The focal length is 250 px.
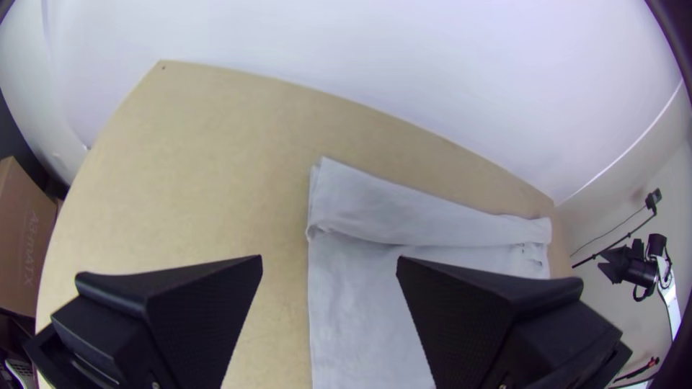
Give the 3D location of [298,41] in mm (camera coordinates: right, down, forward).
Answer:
(-50, -246, 333)

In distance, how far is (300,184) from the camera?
11.82 inches

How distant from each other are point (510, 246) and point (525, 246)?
0.07 meters

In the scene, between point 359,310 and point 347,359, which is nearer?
point 347,359

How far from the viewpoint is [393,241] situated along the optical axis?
12.09 inches

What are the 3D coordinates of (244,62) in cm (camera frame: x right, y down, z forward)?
(-14.5, -23.0, 35.9)

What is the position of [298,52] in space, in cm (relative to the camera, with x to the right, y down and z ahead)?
(-5.1, -23.5, 35.2)

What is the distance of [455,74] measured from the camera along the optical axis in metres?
0.37

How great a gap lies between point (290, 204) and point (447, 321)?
0.23 m

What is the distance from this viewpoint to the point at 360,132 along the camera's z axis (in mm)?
388

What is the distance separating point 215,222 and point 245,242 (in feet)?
0.12

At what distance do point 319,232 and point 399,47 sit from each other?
1.025ft

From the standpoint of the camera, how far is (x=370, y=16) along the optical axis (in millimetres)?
293

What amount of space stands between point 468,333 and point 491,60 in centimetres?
46.4

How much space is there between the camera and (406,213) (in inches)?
13.32

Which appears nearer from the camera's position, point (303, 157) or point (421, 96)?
point (303, 157)

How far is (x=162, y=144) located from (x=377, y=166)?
0.30m

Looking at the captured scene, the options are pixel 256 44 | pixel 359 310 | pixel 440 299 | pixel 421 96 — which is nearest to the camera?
pixel 440 299

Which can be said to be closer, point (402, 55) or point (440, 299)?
point (440, 299)

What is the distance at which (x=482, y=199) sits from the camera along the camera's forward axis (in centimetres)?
43.7

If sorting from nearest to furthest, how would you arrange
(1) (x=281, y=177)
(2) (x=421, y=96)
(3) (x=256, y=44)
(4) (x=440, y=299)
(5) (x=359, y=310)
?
(4) (x=440, y=299)
(5) (x=359, y=310)
(1) (x=281, y=177)
(3) (x=256, y=44)
(2) (x=421, y=96)

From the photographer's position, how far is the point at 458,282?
0.06 metres

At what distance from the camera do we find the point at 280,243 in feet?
0.84
